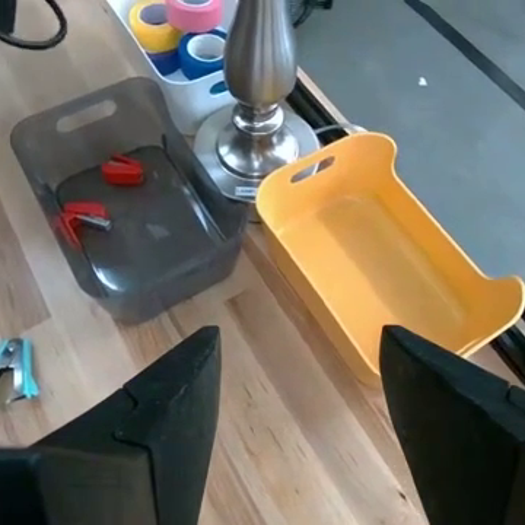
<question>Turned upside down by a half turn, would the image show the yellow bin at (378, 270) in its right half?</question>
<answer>no</answer>
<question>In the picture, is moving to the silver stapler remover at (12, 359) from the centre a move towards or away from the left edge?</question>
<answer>towards</answer>
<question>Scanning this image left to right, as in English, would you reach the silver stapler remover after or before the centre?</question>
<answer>before</answer>
